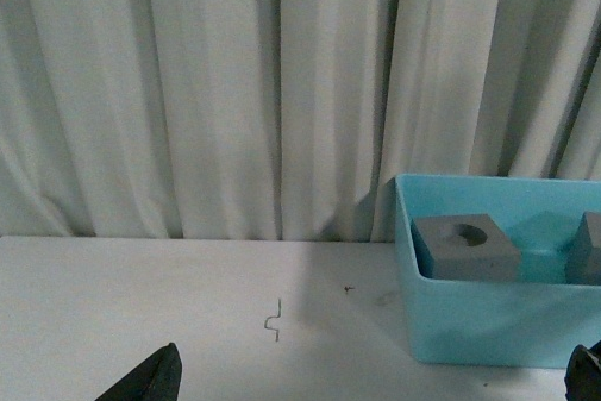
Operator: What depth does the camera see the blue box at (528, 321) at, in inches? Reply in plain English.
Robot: The photo places the blue box at a depth of 16.5 in.
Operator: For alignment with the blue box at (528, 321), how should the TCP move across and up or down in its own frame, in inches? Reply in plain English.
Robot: To center the blue box at (528, 321) on the tool axis, the gripper moves 6.9 in to the right and 7.7 in down.
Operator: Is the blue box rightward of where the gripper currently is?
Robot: yes
